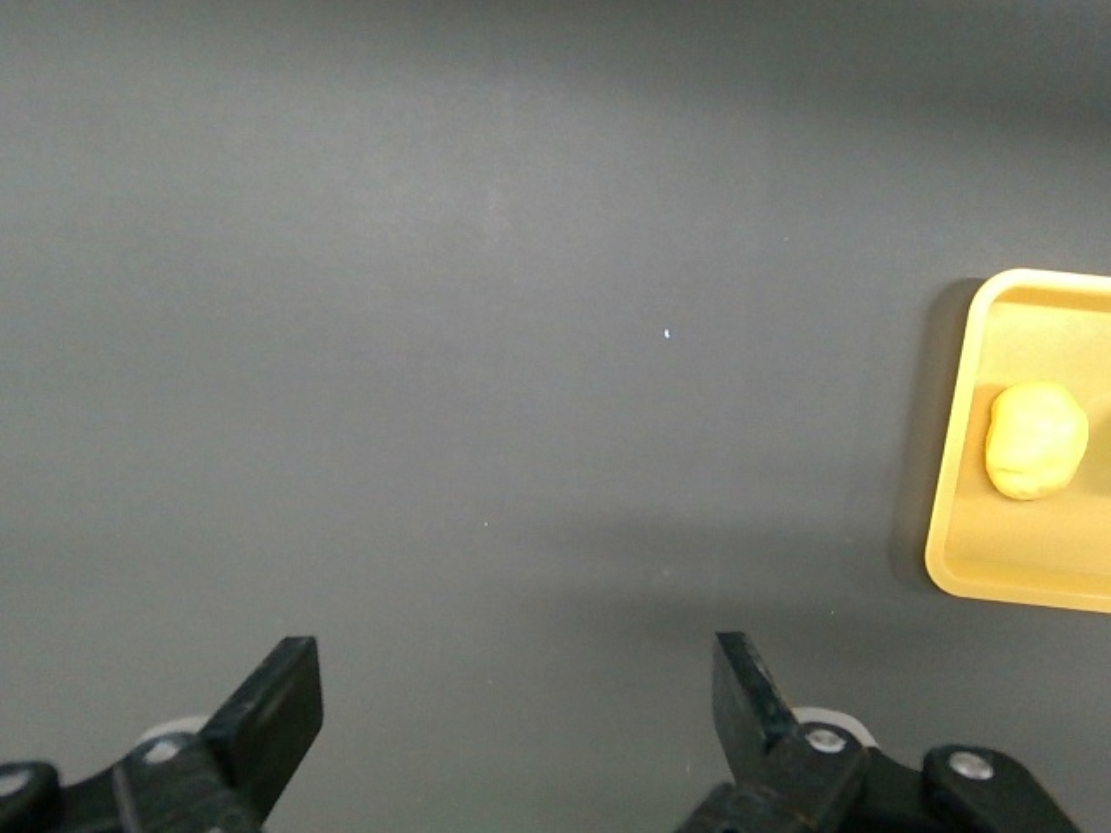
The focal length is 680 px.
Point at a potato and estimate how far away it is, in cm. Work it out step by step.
Location: (1033, 443)
Opposite edges: (1037, 382), (1037, 498)
Size in the image = 498 - 382 = 116 px
Actual size ≈ 9.0 cm
Distance = focal length · actual size / size in the image = 680 · 9.0 / 116 = 52.8 cm
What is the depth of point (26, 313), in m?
0.567
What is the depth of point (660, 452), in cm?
56.5
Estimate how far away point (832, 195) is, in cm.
53.3
